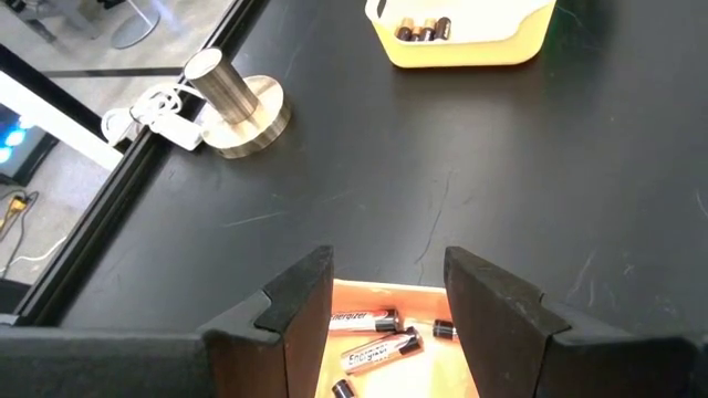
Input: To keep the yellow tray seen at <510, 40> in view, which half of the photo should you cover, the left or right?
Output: left
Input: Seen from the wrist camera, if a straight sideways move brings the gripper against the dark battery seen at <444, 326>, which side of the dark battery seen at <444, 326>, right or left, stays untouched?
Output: right
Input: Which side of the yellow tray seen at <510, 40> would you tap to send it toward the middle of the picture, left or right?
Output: right
